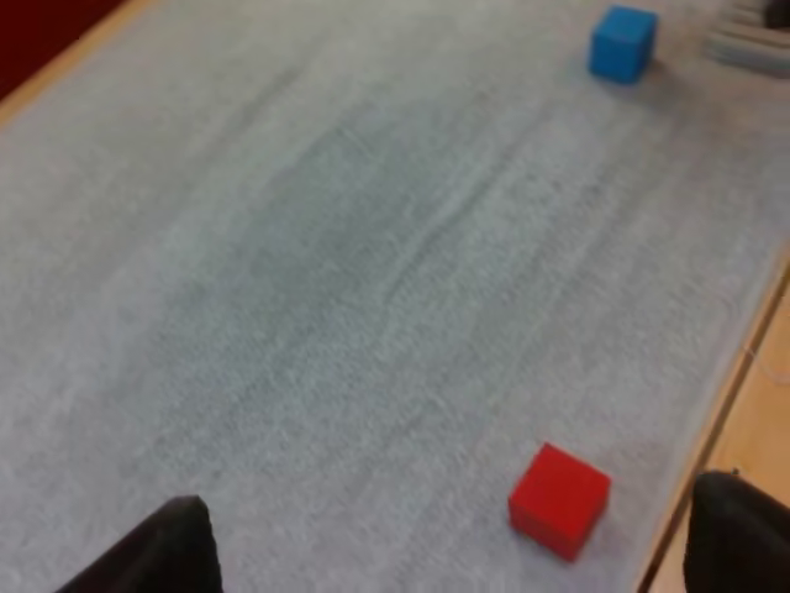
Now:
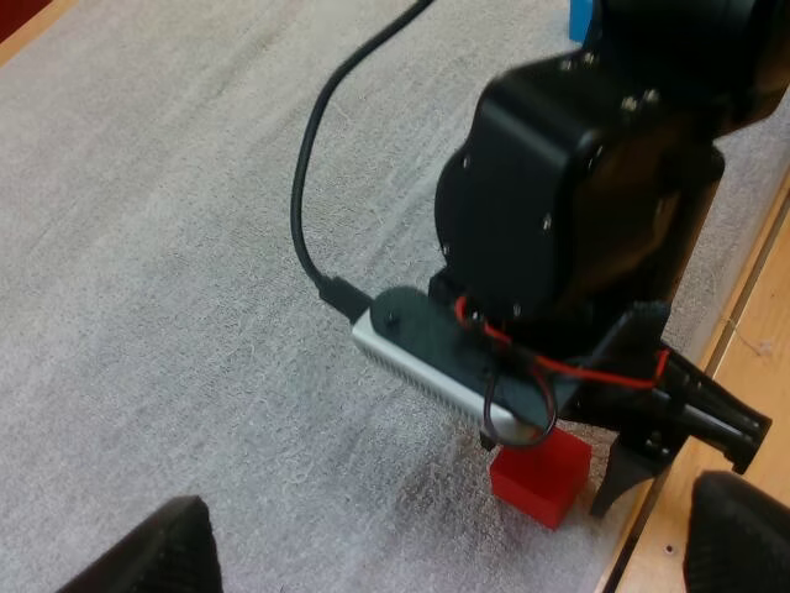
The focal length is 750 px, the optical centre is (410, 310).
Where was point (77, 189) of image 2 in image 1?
[101, 221]
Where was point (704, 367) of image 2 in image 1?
[727, 400]
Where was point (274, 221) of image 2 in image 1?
[293, 252]
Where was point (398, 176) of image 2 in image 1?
[417, 208]
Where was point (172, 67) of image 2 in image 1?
[196, 103]
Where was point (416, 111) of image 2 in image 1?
[435, 145]
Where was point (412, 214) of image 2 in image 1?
[430, 244]
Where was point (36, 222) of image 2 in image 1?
[61, 254]
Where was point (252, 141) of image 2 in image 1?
[273, 174]
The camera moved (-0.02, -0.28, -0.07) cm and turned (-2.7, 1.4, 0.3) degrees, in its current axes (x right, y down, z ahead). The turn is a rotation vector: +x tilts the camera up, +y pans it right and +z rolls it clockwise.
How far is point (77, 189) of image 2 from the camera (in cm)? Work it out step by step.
Match in image 1: (101, 221)
Lens distortion: small
Corrected for the turn = (101, 221) rotated by (2.7, -1.4, -0.3) degrees = (77, 185)
Parallax in y = 185 − 189 = -4 px, too small to triangulate
Depth ≈ 59.8 cm
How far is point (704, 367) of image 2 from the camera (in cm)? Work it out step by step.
Match in image 1: (727, 400)
Lens distortion: small
Corrected for the turn = (727, 400) rotated by (2.7, -1.4, -0.3) degrees = (705, 362)
Parallax in y = 362 − 367 = -5 px, too small to triangulate
Depth ≈ 44.4 cm
